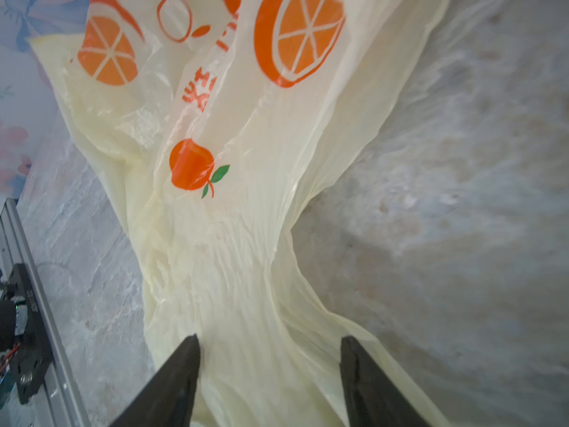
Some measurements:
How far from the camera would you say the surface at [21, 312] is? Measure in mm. The depth is 309mm.
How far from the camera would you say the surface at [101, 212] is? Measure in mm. The depth is 273mm.
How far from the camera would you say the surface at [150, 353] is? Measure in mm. The depth is 191mm.
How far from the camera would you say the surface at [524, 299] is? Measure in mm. The depth is 100mm.
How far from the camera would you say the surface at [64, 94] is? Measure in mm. The depth is 170mm.
